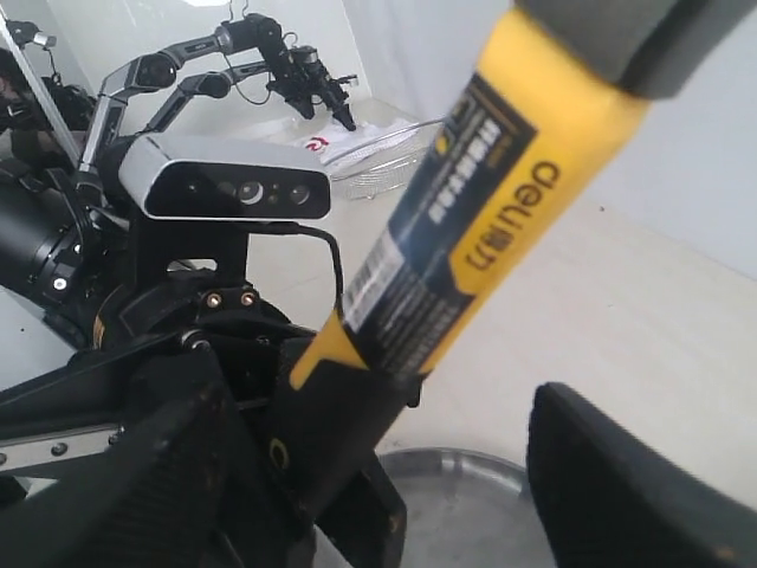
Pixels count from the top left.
required lateral move for the yellow-and-black handle at (473, 249): right
Aim at the yellow-and-black handle at (473, 249) image vertical direction: up
